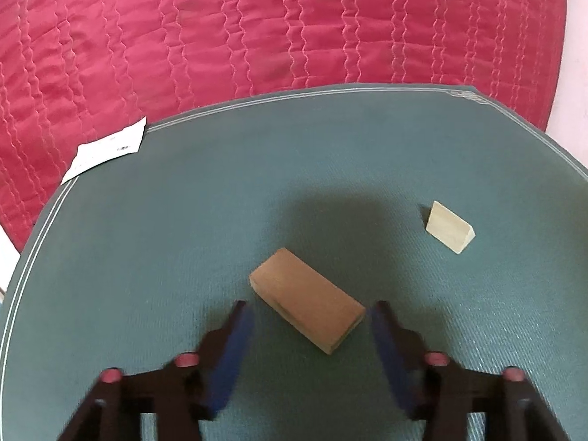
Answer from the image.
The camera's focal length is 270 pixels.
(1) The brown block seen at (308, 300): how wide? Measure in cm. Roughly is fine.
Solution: About 3 centimetres.
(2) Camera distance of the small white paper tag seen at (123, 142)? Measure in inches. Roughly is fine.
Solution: About 12 inches.
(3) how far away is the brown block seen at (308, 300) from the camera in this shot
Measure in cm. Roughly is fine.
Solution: About 13 centimetres.
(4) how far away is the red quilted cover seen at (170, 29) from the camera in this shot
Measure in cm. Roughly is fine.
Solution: About 30 centimetres.
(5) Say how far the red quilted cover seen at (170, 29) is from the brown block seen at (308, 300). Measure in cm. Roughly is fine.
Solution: About 45 centimetres.
